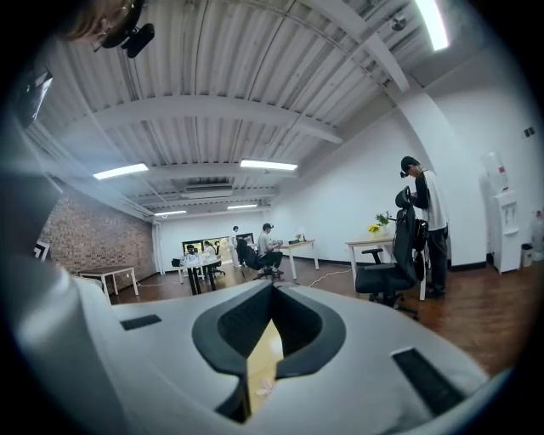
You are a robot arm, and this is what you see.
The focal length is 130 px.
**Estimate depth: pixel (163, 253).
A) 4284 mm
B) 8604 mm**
A) 4284 mm

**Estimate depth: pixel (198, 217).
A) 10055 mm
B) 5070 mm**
B) 5070 mm

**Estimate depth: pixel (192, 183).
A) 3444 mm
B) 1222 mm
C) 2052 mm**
A) 3444 mm

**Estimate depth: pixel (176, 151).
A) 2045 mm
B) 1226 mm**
A) 2045 mm

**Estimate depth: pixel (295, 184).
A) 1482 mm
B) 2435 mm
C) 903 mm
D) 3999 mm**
D) 3999 mm

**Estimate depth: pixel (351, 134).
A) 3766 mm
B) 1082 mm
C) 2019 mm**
C) 2019 mm

